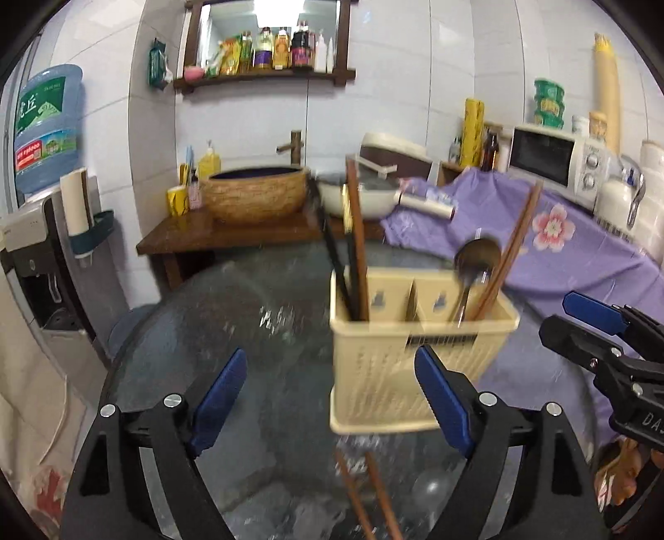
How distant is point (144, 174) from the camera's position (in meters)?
0.646

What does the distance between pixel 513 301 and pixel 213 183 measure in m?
0.843

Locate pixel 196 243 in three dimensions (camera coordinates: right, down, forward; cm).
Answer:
(-40.0, -10.6, 67.4)

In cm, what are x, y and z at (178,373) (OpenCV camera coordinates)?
(-20.5, 12.6, 28.0)

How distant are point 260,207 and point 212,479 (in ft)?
2.227

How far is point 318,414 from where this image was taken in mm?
255

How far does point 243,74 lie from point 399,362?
109.4 centimetres

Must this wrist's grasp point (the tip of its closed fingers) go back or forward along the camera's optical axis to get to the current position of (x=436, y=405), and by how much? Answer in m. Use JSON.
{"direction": "back", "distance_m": 0.047}

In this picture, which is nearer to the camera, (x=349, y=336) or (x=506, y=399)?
(x=349, y=336)

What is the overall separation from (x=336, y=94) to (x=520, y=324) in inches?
43.17

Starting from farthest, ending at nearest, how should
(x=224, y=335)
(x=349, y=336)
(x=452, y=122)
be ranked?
(x=452, y=122) → (x=224, y=335) → (x=349, y=336)

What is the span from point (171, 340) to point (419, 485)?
1.253 ft

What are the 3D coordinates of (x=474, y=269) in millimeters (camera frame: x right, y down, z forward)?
(118, -8, 188)

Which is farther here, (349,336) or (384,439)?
(384,439)

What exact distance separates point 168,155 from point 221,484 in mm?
1122

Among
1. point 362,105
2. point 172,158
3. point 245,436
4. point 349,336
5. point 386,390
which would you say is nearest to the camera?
point 349,336

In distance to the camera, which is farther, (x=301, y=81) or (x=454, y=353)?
(x=301, y=81)

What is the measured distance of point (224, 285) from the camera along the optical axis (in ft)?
1.527

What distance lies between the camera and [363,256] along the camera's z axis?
19.4cm

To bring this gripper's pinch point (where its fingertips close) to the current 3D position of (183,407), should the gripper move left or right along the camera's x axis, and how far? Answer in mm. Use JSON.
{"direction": "left", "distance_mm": 48}

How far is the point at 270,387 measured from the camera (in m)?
0.283

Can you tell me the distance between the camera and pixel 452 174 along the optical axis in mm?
1102

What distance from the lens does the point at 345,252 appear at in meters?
0.617

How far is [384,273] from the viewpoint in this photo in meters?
0.211

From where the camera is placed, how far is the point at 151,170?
0.694m

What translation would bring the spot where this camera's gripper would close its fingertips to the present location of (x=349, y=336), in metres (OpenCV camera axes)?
(0.011, 0.000, 0.022)

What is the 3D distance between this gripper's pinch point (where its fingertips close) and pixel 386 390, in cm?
9.0
